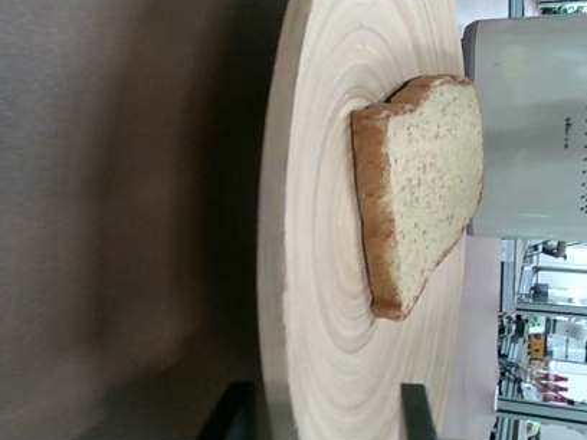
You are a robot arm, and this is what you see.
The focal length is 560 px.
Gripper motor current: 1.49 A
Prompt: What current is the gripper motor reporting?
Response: 1.49 A

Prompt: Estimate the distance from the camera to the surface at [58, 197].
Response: 5 inches

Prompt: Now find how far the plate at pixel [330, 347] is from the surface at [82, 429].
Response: 5 inches

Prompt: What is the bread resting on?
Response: A round wooden board

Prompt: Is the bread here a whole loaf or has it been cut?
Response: It has been cut into a single slice.

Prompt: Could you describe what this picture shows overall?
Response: The view is turned on its side and shows a slice of bread on a round, pale wooden board. A whitish container with dark lettering stands close by, and dark gripper tips show at the edge of the frame. A bright, cluttered room with shelves can be seen in the background.

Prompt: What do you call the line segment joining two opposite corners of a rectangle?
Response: A diagonal

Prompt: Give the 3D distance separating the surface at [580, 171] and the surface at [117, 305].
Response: 21 inches

